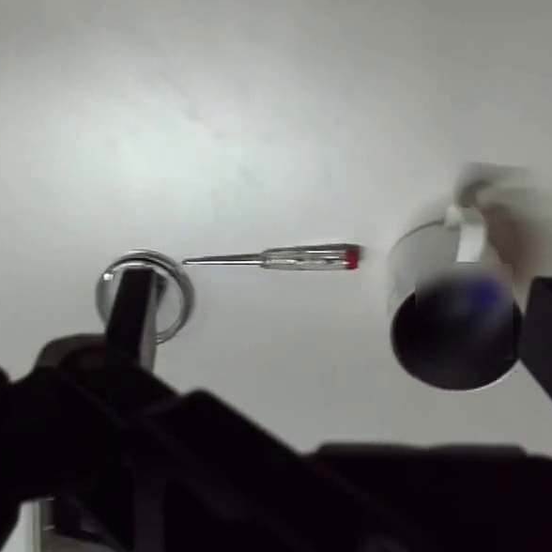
From this photo, how wide is the white mug near (451, 305)?
3.0 inches
how far away is the white mug near (451, 305) from the camera in this shot
17.1 inches
How long is the white mug near (451, 305)?
4.7 inches
